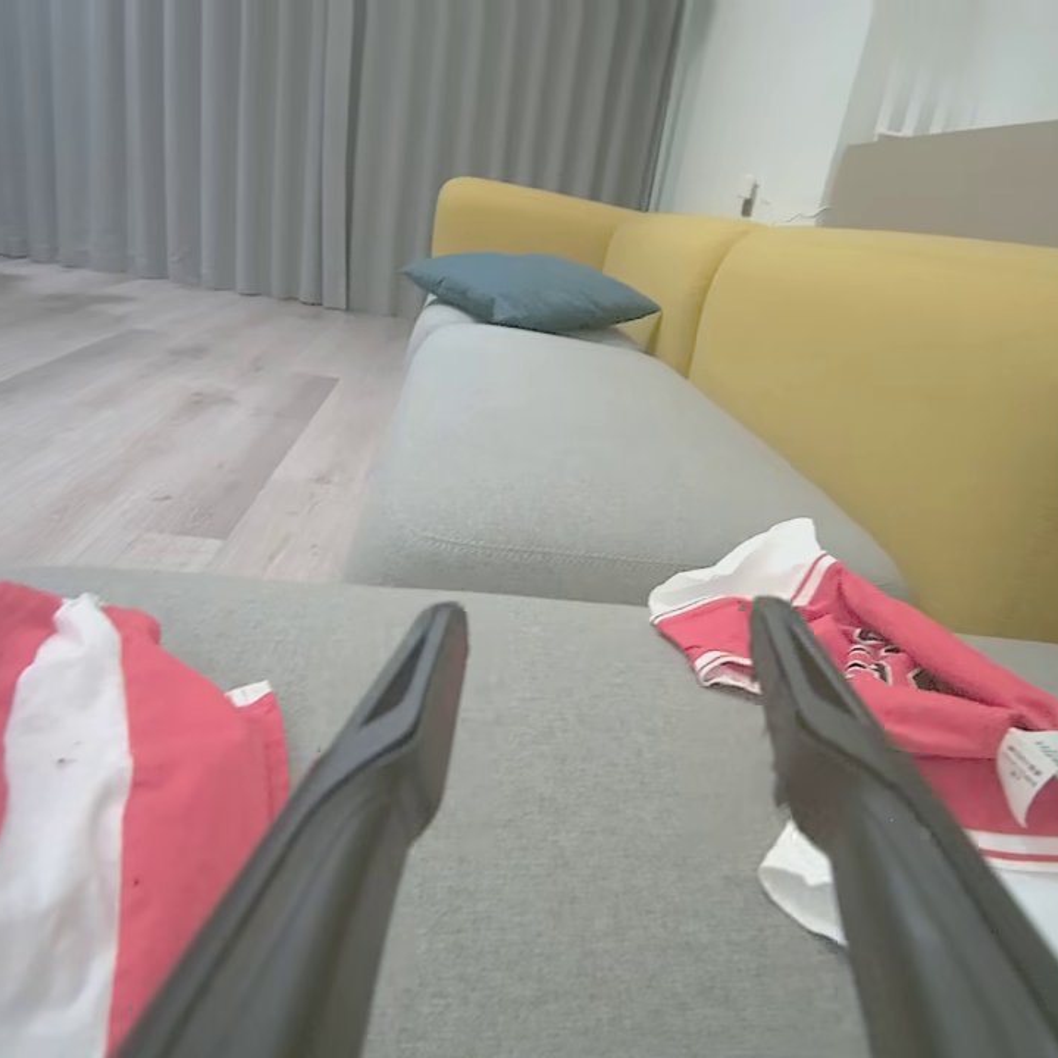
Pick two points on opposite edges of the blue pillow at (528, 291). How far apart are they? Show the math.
Actual span ≈ 62.8 cm
Endpoints: (407, 276), (659, 308)
Span in pixels = √((659 - 407)² + (308 - 276)²) = 254 px
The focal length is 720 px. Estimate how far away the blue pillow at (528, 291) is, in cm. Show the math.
Depth = focal length × actual span / span in pixels = 720 × 62.8 / 254 = 178.0 cm
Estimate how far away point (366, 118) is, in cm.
314.0
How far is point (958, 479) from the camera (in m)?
0.746
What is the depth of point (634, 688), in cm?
37.7
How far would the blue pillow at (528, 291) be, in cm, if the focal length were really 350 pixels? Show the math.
Depth = focal length × actual span / span in pixels = 350 × 62.8 / 254 = 86.5 cm
